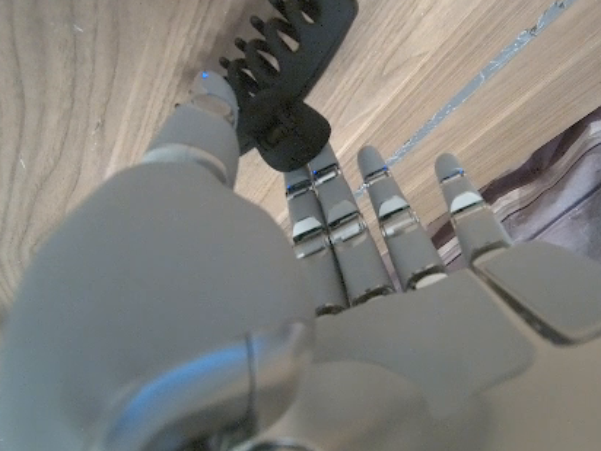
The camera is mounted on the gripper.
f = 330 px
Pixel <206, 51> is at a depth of 8 inches.
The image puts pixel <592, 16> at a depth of 10 inches.
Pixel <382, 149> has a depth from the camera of 13 inches.
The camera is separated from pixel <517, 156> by 18 inches.
